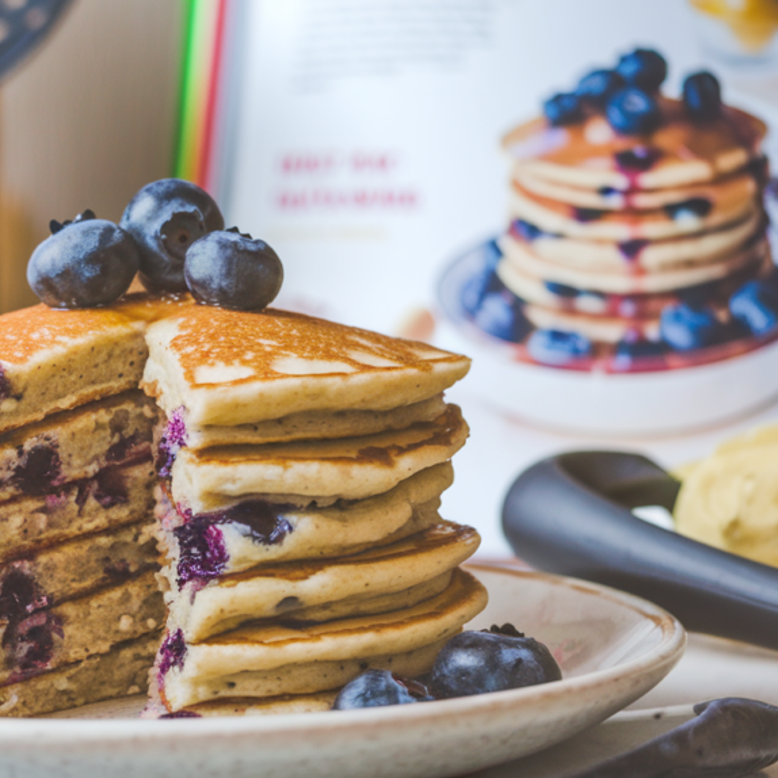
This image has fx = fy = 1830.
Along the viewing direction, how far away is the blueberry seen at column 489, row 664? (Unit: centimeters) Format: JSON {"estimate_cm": 29.8}
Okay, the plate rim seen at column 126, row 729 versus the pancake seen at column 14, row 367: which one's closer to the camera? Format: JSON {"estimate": "plate rim"}
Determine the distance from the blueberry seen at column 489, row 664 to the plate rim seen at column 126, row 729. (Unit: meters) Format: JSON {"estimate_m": 0.074}
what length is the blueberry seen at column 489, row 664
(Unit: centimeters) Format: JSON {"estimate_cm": 2.0}
